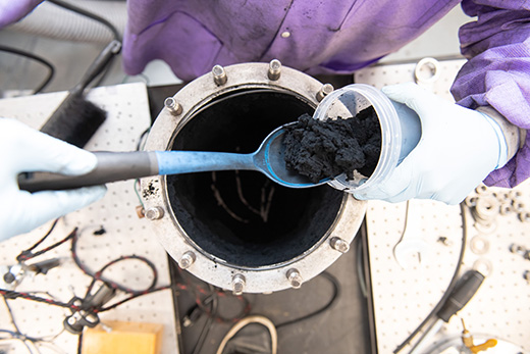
How wide do my fingers need to spread to hold the black rubber grip near (98, 175)? Tell me briefly.
Just about 1 in.
Could you tell me how long the black rubber grip near (98, 175) is in the real world? Tell me briefly.
Probably 4 in.
Estimate the camera's range to the black rubber grip near (98, 175). Answer in a sentence.
Its depth is about 11 in.
